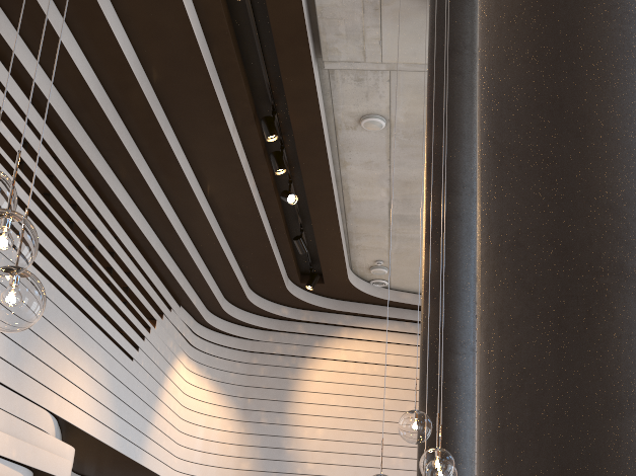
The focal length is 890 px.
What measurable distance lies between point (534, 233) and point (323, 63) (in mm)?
7038

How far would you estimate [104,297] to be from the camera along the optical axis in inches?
372

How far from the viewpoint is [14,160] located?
24.5ft

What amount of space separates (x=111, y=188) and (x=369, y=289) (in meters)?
5.53

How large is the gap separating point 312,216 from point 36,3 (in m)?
5.04

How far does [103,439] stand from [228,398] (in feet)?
13.7

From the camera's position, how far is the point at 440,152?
20.9 feet

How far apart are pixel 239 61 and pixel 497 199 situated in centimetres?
708

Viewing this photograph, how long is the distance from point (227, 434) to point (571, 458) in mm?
12382

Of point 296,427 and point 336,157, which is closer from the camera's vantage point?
point 336,157

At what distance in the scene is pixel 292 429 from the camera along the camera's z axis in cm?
1339

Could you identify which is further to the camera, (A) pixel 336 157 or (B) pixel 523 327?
(A) pixel 336 157

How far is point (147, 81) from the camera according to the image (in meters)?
8.18

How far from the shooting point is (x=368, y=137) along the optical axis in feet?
31.6

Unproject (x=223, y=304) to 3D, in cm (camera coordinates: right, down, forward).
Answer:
(-137, 97, 1305)

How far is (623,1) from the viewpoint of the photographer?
1.45 metres

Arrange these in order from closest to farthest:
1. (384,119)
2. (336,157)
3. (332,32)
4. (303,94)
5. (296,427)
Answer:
1. (332,32)
2. (303,94)
3. (384,119)
4. (336,157)
5. (296,427)

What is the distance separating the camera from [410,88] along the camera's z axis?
8.72 m

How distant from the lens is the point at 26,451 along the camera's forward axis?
725 cm

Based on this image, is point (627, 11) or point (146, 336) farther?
point (146, 336)

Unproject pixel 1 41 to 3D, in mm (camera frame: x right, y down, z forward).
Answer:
(-2343, -1456, 6890)

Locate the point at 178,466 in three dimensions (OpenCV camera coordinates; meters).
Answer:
(-1.93, 3.16, 12.28)

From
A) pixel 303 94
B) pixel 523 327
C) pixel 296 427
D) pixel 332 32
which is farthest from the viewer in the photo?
pixel 296 427
